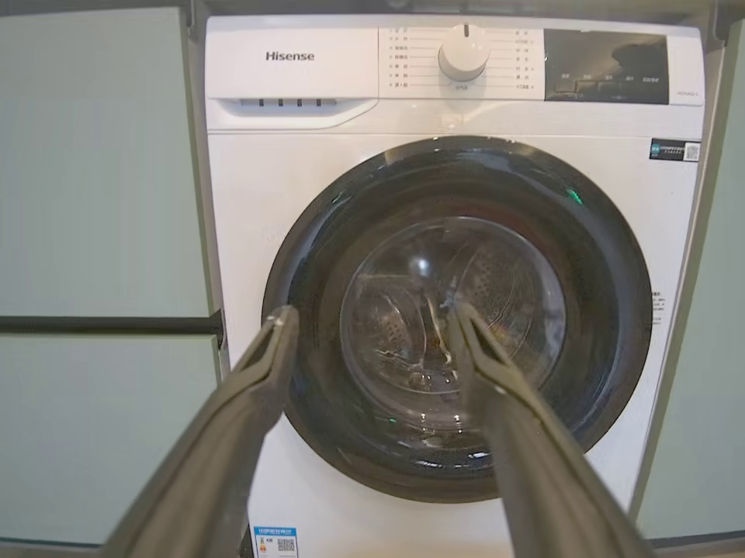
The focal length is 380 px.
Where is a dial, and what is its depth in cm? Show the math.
Position in the image: (466, 49)
Edge pixels: (442, 45), (487, 60)
Size in the image = √((487 - 442)² + (60 - 45)²) = 47 px
Real size ≈ 5.4 cm
Distance = focal length · real size / size in the image = 380 · 5.4 / 47 = 43.7 cm
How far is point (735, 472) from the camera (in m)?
0.596
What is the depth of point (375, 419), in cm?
52.4
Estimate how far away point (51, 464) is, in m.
0.559
